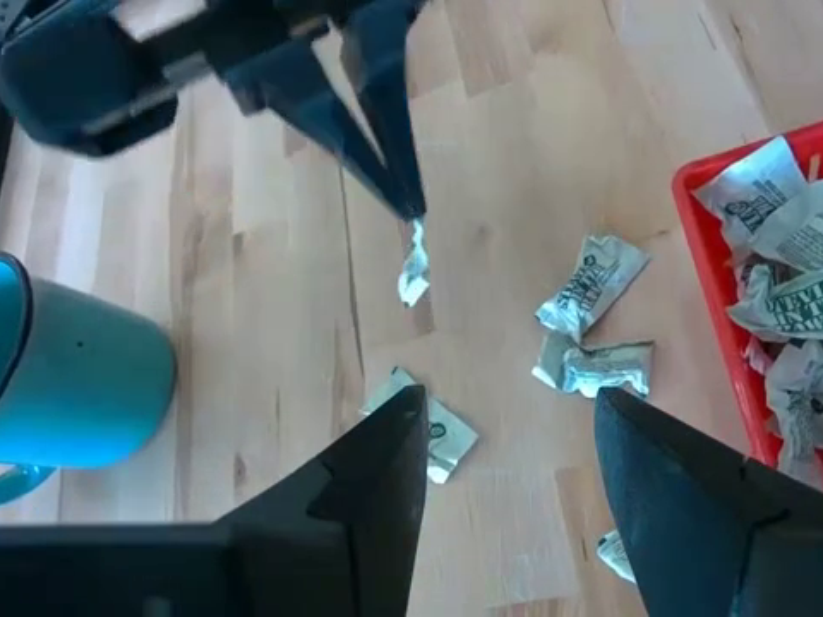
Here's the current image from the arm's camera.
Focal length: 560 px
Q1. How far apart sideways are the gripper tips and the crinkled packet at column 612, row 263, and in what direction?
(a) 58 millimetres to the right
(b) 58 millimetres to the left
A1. (a)

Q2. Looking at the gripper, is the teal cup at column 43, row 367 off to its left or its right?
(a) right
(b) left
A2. (b)

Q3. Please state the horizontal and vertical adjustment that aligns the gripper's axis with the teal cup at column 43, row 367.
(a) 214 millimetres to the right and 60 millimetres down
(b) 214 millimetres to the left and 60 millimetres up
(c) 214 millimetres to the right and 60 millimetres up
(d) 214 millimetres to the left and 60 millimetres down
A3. (d)

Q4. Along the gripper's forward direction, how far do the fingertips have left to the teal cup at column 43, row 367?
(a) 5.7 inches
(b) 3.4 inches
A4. (a)

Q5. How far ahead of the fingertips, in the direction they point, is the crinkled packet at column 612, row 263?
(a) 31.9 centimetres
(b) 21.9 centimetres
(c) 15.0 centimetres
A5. (c)

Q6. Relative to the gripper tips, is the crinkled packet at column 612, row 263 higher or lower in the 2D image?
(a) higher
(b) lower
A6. (a)

